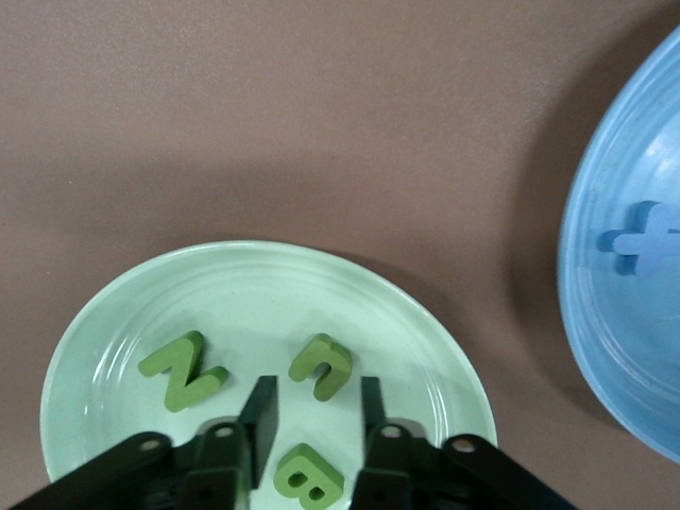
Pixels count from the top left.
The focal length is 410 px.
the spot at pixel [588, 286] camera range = 15.9 cm
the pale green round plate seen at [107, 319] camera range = 17.1 cm
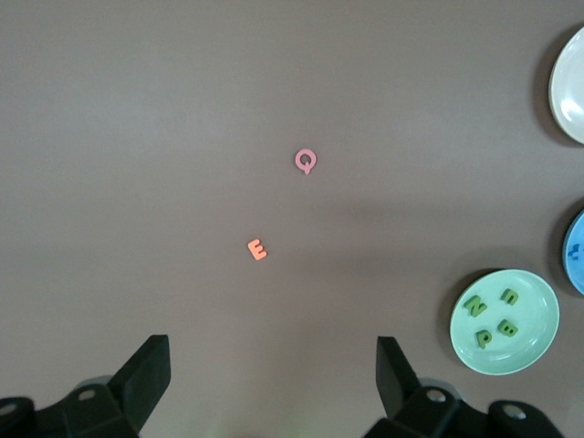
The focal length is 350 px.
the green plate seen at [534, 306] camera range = 63.8 cm
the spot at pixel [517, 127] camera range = 58.4 cm
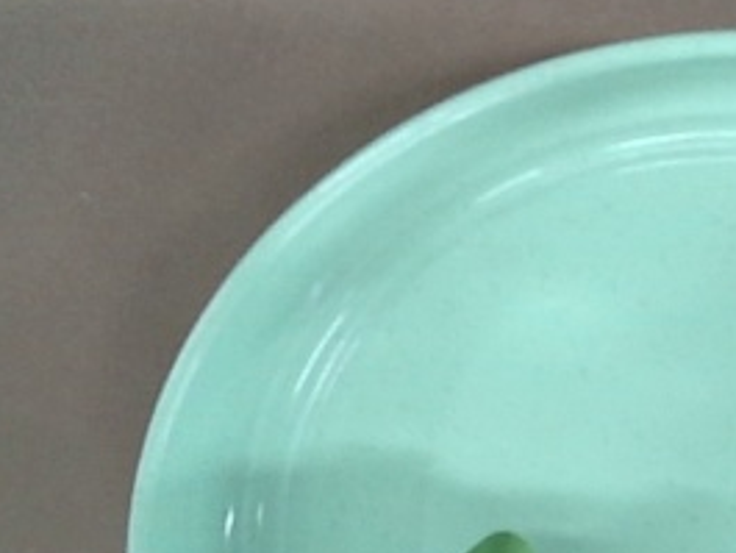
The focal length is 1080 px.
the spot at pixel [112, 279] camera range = 20.2 cm
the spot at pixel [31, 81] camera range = 19.4 cm
